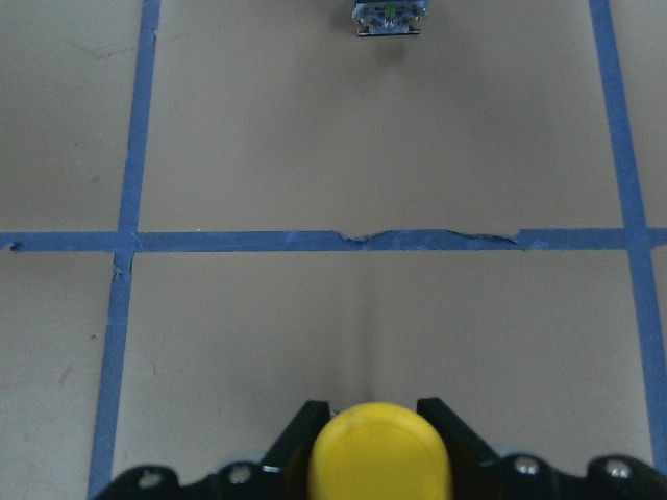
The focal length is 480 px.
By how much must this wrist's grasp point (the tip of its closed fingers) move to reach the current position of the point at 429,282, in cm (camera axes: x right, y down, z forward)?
(3.1, -4.3, 6.0)

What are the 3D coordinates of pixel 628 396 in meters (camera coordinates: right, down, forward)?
(0.123, 0.062, 0.203)

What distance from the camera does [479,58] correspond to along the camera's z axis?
24.3cm

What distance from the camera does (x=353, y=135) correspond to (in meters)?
0.240

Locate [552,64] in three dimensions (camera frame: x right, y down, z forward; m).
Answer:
(0.107, -0.092, 0.239)

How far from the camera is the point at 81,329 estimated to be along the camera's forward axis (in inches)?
9.02

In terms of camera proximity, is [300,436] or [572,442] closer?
[300,436]

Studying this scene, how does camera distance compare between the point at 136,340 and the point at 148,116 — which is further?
the point at 148,116

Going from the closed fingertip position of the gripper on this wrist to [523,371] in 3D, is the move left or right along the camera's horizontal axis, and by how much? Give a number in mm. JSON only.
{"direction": "right", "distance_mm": 69}

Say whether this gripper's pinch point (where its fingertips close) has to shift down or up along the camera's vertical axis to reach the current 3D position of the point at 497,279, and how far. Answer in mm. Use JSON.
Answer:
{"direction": "up", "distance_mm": 44}

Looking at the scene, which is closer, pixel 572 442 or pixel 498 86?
pixel 572 442

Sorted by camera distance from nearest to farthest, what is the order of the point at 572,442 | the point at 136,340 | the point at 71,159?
the point at 572,442, the point at 136,340, the point at 71,159

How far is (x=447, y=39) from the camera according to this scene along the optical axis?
0.247 metres

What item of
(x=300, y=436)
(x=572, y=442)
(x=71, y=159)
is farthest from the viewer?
(x=71, y=159)

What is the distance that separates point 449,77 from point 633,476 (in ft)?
0.639

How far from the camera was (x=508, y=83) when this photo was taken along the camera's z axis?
0.239 meters

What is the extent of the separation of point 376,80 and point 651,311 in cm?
16.6

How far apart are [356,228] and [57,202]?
0.152 meters

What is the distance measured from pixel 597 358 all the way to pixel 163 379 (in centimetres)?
19.2

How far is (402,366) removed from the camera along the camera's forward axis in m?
0.213

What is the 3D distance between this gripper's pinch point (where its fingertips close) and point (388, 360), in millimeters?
56

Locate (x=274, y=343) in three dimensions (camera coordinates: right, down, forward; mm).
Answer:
(-28, 42, 220)

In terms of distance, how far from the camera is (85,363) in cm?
22.5

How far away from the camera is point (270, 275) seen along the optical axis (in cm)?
22.7

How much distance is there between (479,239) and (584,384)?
7.6 cm

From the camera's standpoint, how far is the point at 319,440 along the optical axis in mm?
135

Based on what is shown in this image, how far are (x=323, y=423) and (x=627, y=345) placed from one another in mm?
143
